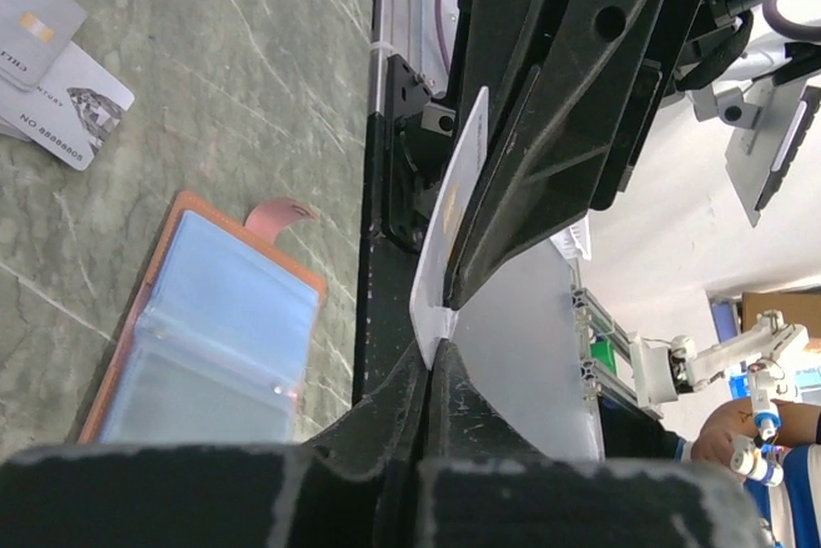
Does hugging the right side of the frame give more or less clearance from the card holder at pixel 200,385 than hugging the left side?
more
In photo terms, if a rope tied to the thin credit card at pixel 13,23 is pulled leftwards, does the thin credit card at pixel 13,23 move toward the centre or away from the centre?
away from the centre
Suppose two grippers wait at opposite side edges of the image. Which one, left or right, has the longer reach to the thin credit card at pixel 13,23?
right
